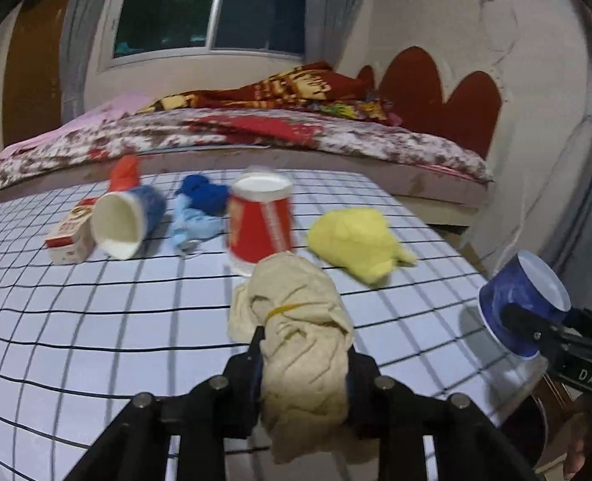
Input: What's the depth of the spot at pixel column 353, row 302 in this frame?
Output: Maybe 21.6 centimeters.
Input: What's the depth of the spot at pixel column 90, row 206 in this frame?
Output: Maybe 25.6 centimeters.
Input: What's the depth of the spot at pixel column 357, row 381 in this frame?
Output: Maybe 7.5 centimeters.
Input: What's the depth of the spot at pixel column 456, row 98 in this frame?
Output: Maybe 92.3 centimeters.
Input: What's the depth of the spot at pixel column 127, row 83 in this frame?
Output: Maybe 135.7 centimeters.
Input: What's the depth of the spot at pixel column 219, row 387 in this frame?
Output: Maybe 6.8 centimeters.
